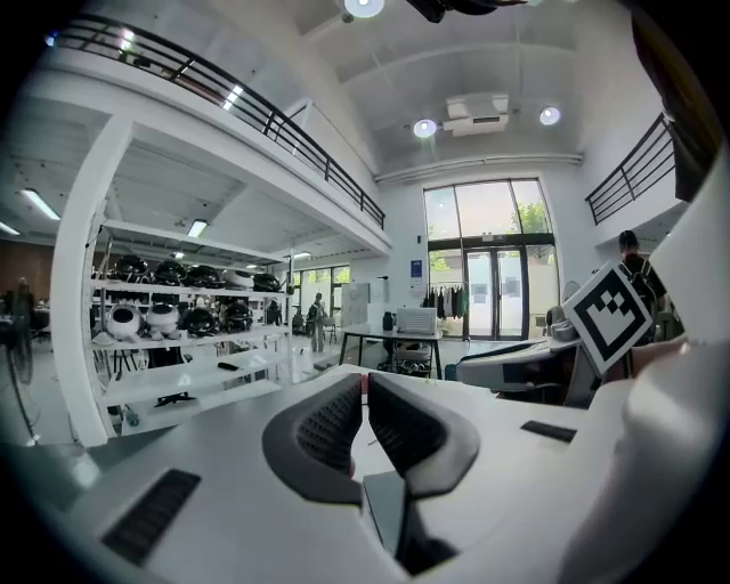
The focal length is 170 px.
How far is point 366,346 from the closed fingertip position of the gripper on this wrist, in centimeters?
446.1

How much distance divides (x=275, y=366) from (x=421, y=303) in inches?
143.39

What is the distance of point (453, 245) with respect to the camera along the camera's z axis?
445.2 centimetres

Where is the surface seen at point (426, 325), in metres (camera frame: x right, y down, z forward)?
(0.675, 0.415, 1.781)

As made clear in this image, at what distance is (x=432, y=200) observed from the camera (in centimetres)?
479.3

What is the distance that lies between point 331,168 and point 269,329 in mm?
3047

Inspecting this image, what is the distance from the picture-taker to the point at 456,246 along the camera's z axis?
440.8 centimetres

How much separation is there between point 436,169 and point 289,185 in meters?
4.469

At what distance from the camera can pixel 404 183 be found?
4969mm

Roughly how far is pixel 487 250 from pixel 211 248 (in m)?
5.664

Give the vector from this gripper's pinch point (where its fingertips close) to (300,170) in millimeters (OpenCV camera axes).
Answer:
(-818, -1563, 1805)

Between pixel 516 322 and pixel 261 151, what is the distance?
6.118 m

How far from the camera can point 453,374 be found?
1792 mm

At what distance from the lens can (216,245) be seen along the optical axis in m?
1.280

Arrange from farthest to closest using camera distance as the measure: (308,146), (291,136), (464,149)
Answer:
1. (464,149)
2. (308,146)
3. (291,136)

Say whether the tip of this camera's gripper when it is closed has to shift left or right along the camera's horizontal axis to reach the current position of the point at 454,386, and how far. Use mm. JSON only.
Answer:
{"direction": "right", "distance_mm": 381}

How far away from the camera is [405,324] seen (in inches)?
73.94

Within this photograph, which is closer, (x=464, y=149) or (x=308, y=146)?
(x=308, y=146)

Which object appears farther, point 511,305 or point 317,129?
point 511,305

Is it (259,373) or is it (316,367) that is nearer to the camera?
(259,373)

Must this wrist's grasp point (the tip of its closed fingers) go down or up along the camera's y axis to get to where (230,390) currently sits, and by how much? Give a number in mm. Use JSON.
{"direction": "down", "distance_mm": 1351}

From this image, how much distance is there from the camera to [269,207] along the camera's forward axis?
2565mm

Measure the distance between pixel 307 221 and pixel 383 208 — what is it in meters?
2.823

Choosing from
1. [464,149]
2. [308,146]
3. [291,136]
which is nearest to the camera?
[291,136]

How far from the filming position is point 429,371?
7.262ft

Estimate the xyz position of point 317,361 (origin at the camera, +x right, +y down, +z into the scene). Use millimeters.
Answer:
(-1007, 1629, 3578)

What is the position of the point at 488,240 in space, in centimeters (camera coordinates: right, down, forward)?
(346.4, -130.7, 409.0)
